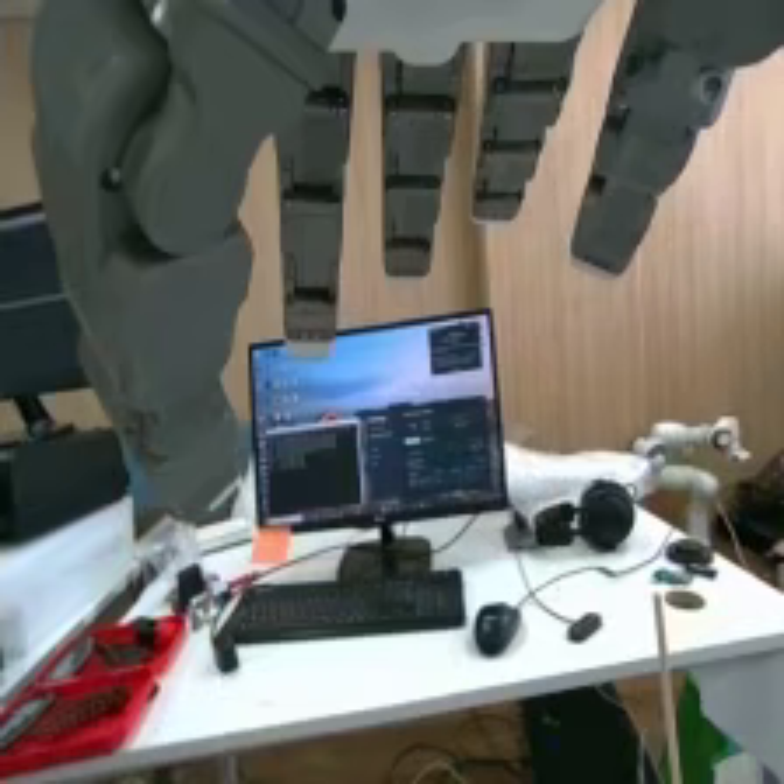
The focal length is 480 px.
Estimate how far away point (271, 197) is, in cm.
263.1
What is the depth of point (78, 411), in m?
2.565
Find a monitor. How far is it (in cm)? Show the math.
Position in the image: (400, 421)
Edges: (255, 437), (499, 412)
Size in the image = √((499 − 255)² + (437 − 412)²) = 245 px
True size ≈ 53.4 cm
Depth = focal length × true size ÷ size in the image = 480 × 53.4 ÷ 245 = 104.6 cm
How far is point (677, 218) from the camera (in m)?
2.625
